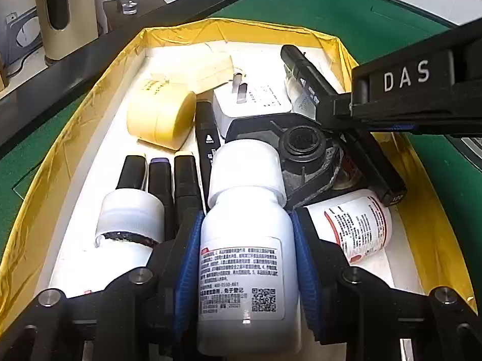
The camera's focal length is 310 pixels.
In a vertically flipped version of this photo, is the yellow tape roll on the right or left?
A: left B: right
A
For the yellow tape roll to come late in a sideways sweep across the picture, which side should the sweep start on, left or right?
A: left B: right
B
